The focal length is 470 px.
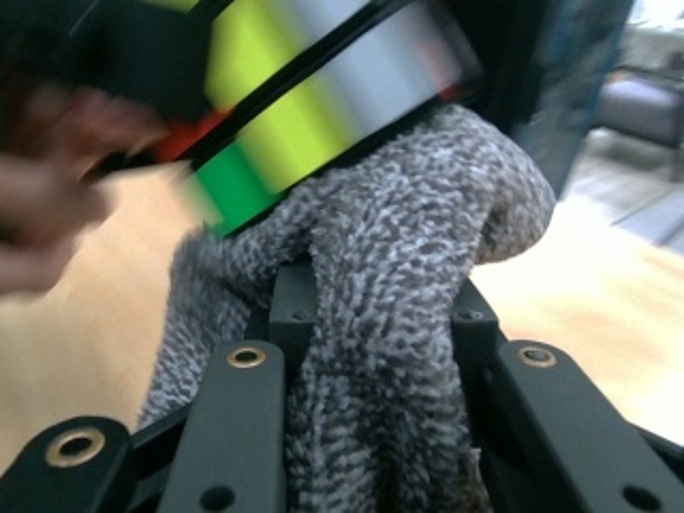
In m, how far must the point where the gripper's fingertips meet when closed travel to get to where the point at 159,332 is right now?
0.225

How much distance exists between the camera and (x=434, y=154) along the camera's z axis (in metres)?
0.081

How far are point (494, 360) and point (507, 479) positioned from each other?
0.057ft

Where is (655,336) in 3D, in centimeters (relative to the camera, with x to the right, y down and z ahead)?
(22.8, 5.8, 34.4)

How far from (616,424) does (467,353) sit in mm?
24

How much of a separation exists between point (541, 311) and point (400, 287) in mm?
327

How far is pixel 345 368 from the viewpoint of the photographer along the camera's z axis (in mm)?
71

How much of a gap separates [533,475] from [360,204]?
0.047 meters

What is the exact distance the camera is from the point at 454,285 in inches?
3.00

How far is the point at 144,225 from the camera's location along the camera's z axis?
1.384 feet

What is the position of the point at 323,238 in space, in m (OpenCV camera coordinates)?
(-0.003, -0.003, 0.082)

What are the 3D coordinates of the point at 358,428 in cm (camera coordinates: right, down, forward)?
(0.2, 2.6, 7.1)

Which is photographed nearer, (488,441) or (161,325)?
(488,441)

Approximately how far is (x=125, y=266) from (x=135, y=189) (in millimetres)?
166

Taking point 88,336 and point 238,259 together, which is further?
point 88,336

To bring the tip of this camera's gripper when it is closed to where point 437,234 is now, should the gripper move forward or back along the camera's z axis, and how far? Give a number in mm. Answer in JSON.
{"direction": "back", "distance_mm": 37}

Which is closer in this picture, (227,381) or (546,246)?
(227,381)

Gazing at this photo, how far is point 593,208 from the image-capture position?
2.320 meters

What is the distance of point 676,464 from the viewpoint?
0.199ft

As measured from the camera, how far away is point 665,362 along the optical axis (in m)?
0.321

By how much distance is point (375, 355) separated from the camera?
0.069 metres

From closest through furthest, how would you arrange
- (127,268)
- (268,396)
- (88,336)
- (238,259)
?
(268,396)
(238,259)
(88,336)
(127,268)

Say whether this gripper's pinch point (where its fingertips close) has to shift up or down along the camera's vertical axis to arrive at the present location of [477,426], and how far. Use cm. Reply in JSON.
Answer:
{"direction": "down", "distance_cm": 2.2}

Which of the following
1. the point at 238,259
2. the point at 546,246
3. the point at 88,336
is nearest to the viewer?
the point at 238,259

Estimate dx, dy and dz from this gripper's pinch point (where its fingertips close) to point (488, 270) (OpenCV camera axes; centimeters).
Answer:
(12.2, 0.6, 29.7)

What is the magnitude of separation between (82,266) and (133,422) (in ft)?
0.562

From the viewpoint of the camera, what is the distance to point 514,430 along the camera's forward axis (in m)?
0.066
